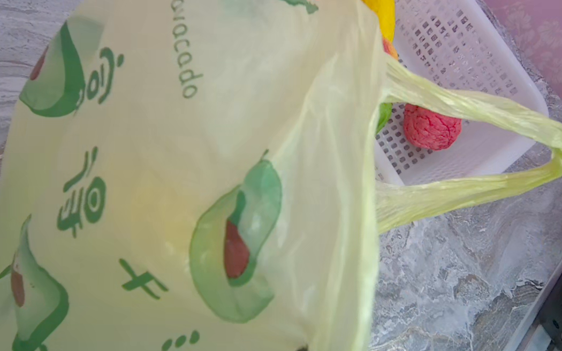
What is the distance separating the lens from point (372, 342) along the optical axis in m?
0.354

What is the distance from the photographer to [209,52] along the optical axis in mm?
123

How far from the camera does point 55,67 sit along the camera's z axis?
0.167 metres

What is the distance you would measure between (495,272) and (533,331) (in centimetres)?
7.6

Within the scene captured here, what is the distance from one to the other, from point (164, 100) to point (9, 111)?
289 millimetres

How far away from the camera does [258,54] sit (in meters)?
0.121

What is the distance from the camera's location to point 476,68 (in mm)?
442

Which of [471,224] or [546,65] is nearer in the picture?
[471,224]

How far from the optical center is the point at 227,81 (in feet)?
0.391

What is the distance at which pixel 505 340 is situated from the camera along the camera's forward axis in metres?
0.397

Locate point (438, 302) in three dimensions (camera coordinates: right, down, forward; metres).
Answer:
(0.176, 0.130, 0.390)

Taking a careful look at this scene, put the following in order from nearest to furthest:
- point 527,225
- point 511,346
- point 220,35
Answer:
point 220,35
point 511,346
point 527,225

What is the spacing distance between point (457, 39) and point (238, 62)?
1.416 feet

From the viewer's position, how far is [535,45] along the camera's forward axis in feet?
2.110

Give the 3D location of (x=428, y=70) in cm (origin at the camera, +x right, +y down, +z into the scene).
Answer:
(21.2, -14.0, 49.0)

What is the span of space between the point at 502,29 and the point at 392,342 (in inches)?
22.41

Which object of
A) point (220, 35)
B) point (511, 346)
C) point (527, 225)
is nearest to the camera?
point (220, 35)

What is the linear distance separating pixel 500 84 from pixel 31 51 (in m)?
0.511

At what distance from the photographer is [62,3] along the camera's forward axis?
38.3 centimetres

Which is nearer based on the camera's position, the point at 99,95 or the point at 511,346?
the point at 99,95

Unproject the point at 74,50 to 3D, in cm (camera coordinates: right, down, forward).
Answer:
(-8.6, -5.0, 15.9)

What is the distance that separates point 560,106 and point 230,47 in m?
0.689
